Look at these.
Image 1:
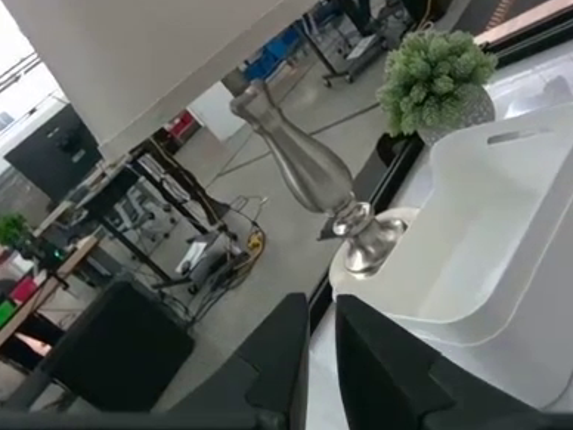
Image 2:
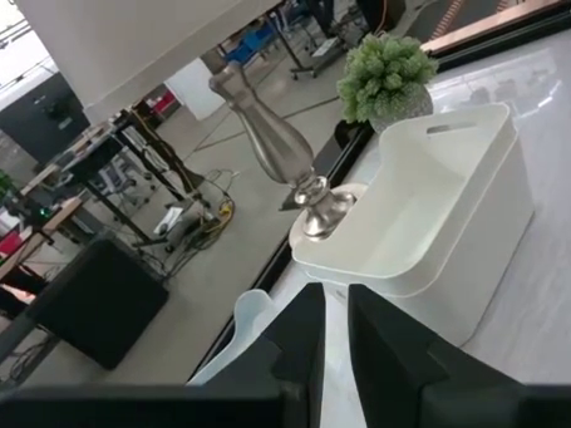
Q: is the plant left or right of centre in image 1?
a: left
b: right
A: b
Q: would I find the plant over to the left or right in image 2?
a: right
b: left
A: a
